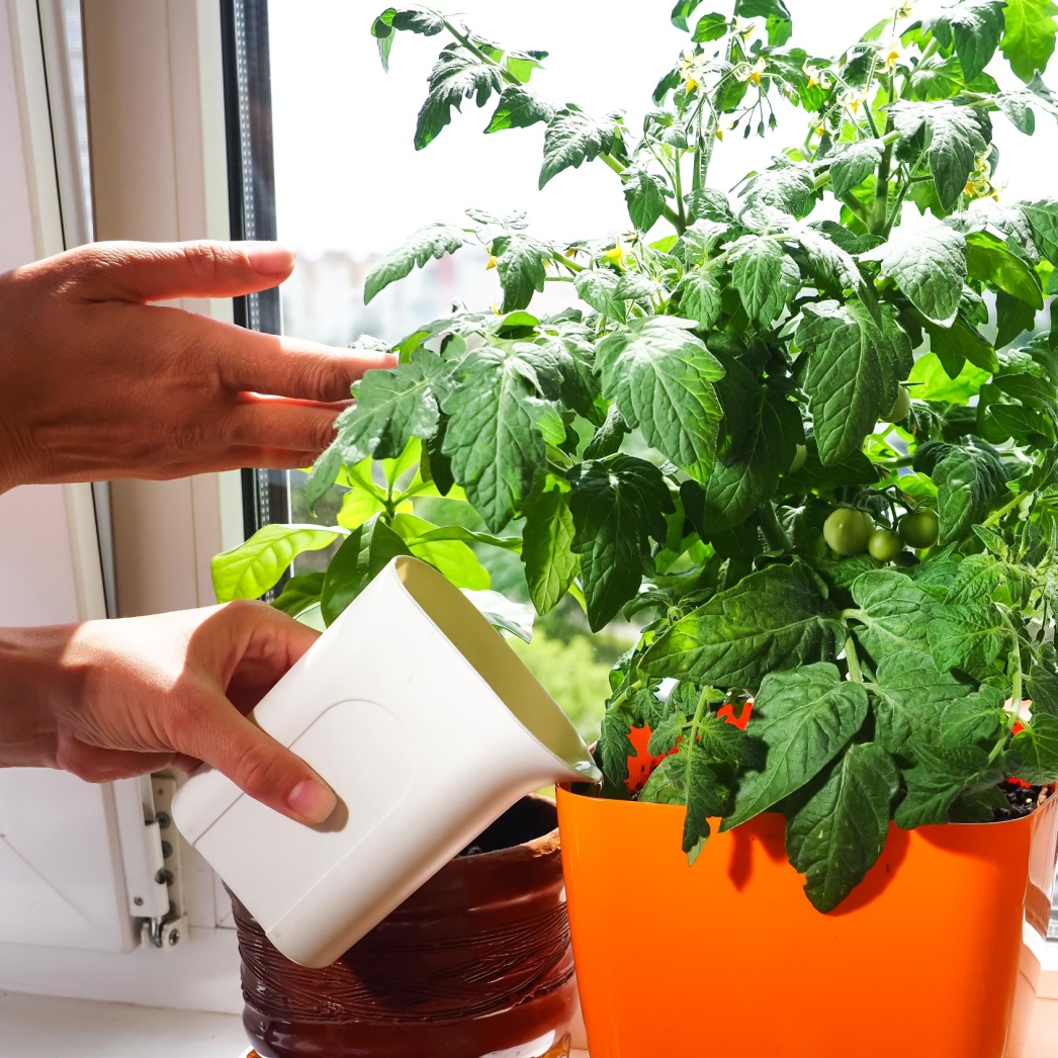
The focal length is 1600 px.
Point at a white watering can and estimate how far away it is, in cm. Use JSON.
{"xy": [383, 764], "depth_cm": 58.8}
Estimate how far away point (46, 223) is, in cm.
83.6
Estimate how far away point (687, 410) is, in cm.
51.0
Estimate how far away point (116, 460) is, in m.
0.714
